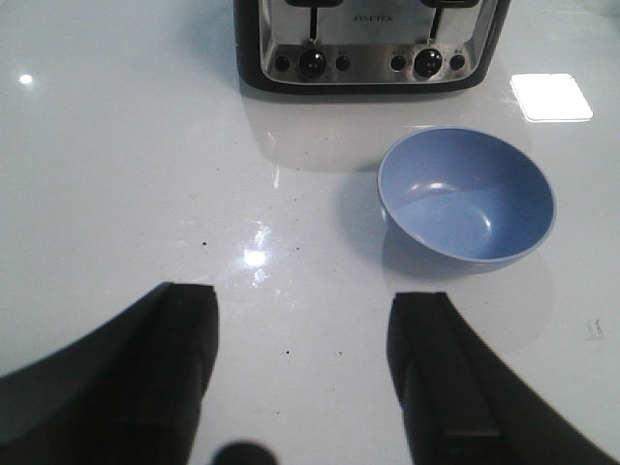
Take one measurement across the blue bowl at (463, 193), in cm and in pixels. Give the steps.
Real size ~ 13.5 cm
Edge pixels: (396, 142), (536, 247)
Size in the image = sqrt((536 - 396)**2 + (247 - 142)**2) = 175 px
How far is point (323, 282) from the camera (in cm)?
37.8
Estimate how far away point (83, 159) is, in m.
0.451
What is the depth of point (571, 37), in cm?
59.1
